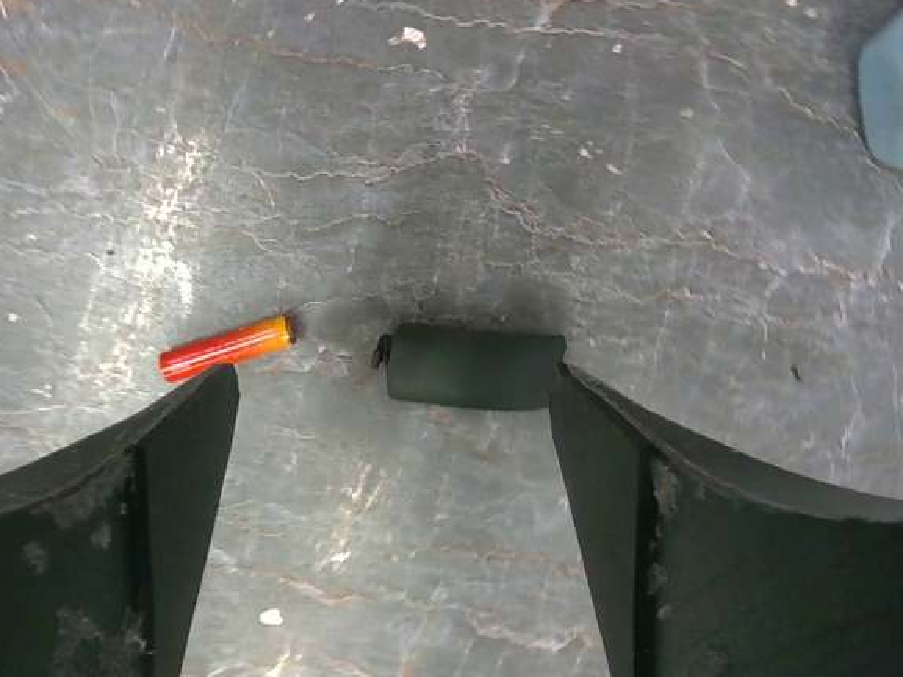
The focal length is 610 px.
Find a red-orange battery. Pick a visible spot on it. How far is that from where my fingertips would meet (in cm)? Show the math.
Where the fingertips would meet: at (390, 377), depth ≈ 14.9 cm
Red-orange battery: at (271, 333), depth ≈ 19.0 cm
Forward = object depth - fingertip depth = 19.0 - 14.9 = 4.1 cm
Right of the fingertips ≈ -3.7 cm
Down from the fingertips ≈ -0.9 cm
Distance = √(forward² + right² + down²) = √(4.1² + (-3.7)² + (-0.9)²) = 5.6 cm
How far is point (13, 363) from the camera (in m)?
0.199
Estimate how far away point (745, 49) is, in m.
0.189
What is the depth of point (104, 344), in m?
0.199
